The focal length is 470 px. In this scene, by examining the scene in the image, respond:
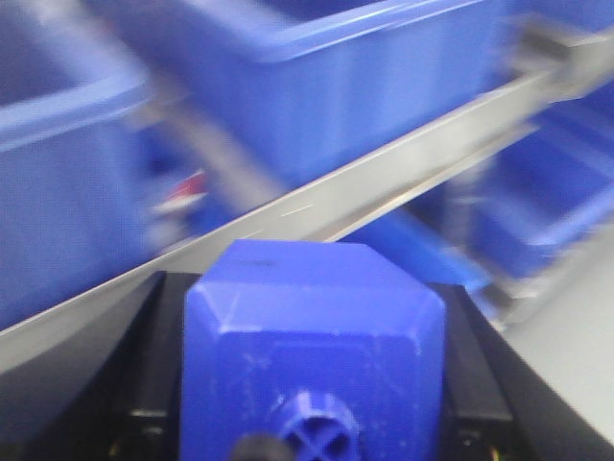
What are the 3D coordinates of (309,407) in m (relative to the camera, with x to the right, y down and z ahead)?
(0.002, 0.032, 0.077)

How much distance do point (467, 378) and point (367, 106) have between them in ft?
1.39

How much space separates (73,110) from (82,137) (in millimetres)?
21

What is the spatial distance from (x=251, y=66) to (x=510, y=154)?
121.9 centimetres

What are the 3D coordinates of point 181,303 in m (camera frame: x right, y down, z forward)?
(-0.025, 0.021, 0.106)

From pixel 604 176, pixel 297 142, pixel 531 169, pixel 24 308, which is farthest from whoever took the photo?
pixel 531 169

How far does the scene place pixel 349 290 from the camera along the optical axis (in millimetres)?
87

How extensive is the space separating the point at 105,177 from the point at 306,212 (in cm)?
21.9

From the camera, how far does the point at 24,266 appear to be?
34.2cm

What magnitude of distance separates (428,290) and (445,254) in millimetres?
866

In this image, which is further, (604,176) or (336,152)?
(604,176)

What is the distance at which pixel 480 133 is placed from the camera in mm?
627

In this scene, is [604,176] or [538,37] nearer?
[538,37]

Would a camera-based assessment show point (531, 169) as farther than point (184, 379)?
Yes

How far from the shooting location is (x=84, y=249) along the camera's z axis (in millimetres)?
364

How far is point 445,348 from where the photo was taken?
9.2 centimetres

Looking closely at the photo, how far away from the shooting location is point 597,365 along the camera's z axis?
1.17m

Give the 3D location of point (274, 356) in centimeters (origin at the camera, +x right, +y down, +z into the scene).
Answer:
(-0.3, 2.4, 7.7)

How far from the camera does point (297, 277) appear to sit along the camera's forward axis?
0.09m

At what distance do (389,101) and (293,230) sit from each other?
0.553ft

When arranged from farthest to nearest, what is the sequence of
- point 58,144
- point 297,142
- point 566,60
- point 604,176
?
point 604,176, point 566,60, point 297,142, point 58,144

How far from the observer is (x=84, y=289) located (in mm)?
385

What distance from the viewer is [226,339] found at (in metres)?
0.07
